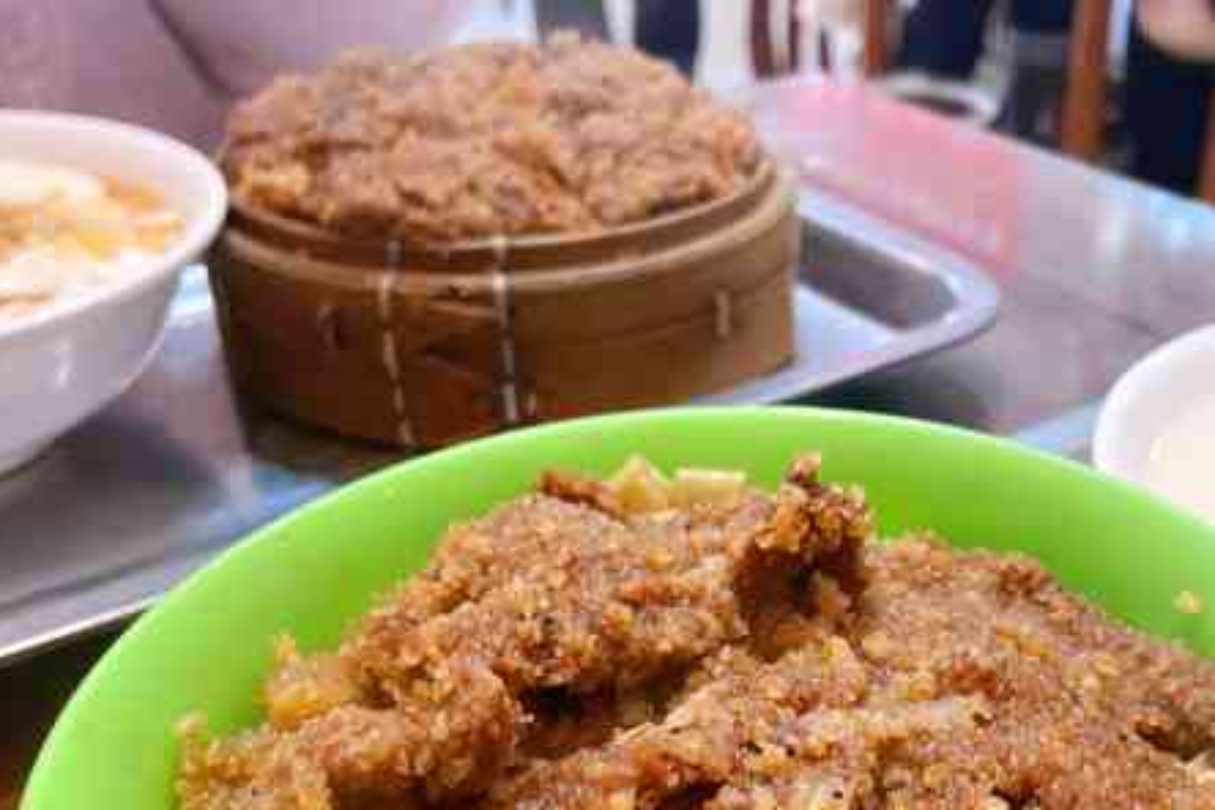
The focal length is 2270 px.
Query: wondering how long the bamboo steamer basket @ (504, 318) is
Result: 145 mm.
